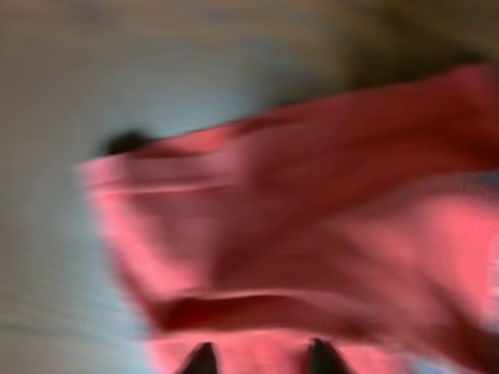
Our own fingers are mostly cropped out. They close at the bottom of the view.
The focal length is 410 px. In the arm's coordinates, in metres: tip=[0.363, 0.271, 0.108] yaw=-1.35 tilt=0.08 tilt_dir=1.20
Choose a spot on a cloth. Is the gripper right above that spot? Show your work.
Cloth: pixel (332, 219)
Spot straight below the gripper: (278, 212)
Offset right in the picture ≈ 0.026 m
Offset up in the picture ≈ -0.002 m
Picture right, in the arm's axes = (cos(yaw), sin(yaw)) = (cos(-1.35), sin(-1.35)) = (0.219, -0.976)
Picture up, in the arm's axes = (-sin(yaw), cos(yaw)) = (0.976, 0.219)
Move = offset right × picture right + offset up × picture up = 0.026 × (0.219, -0.976) + (-0.002) × (0.976, 0.219) = (0.004, -0.026) m
New position = tip + move = (0.363, 0.271) + (0.004, -0.026) = (0.367, 0.245) m
Length of the move = √(0.004² + (-0.026)²) = 0.026 m
Lined up (within 0.02 m)? 0.026 ≥ 0.02, so no
